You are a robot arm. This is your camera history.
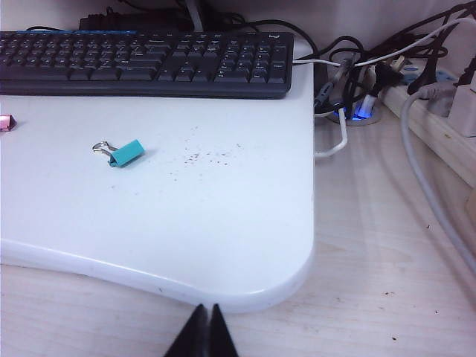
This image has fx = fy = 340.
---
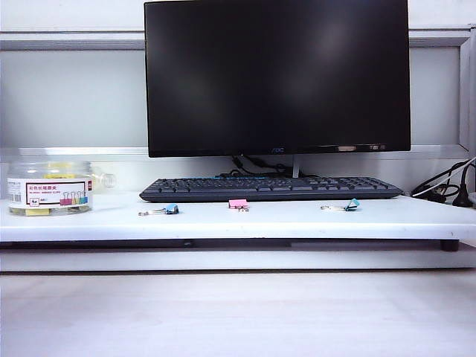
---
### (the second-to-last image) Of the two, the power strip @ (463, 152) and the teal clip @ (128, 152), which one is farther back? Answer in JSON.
{"estimate": "power strip"}

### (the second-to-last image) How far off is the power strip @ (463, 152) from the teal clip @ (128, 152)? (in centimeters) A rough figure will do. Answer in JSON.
{"estimate_cm": 32}

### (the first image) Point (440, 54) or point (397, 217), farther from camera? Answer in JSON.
{"estimate": "point (440, 54)"}

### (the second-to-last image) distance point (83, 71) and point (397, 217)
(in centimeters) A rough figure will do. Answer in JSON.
{"estimate_cm": 36}

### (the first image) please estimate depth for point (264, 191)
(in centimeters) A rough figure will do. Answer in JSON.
{"estimate_cm": 25}

